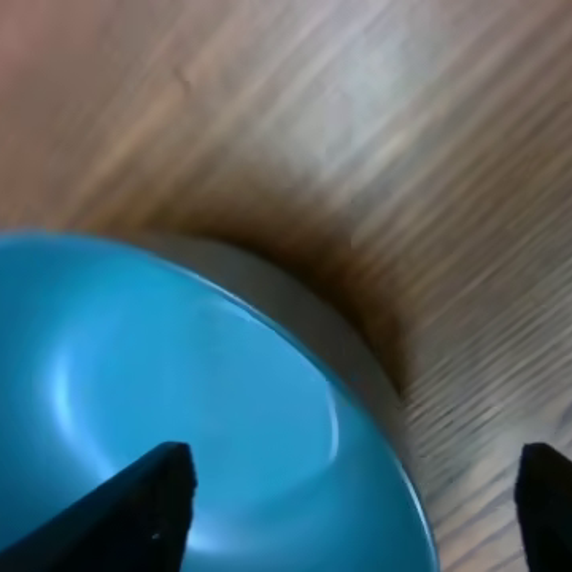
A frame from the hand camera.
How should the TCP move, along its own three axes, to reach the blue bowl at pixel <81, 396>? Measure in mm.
99 millimetres left; 46 millimetres down; 83 millimetres forward

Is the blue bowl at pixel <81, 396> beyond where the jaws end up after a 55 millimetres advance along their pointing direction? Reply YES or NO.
YES

